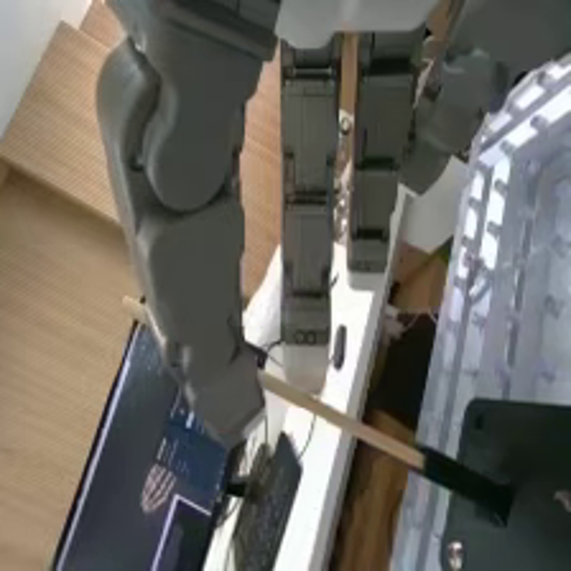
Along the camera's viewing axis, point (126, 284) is 2.42 m out.
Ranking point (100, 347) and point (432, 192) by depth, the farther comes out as point (100, 347).
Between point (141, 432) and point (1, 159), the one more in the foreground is point (141, 432).
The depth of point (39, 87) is 2.28 m.
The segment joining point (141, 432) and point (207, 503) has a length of 0.20 m.
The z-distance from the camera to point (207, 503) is 0.80 m.
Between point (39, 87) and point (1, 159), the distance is 0.43 m.
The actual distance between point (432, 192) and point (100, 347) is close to 2.33 m.
